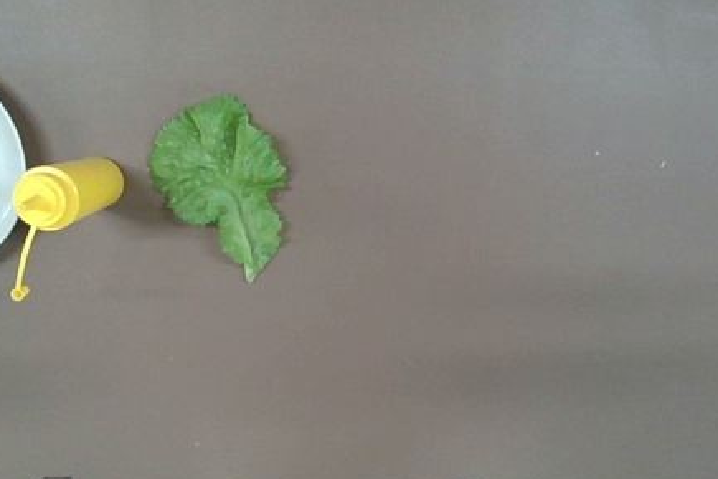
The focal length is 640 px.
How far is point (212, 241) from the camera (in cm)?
61.5
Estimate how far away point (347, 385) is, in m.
0.648
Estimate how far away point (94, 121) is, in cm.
58.9
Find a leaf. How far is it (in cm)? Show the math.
Position in the image: (220, 182)
Opposite edges: (170, 120), (282, 232)
Size in pixels = sqrt((282 - 170)**2 + (232 - 120)**2) = 158 px
Physical size ~ 14.5 cm
Depth = focal length * physical size / size in pixels = 640 * 14.5 / 158 = 58.7 cm
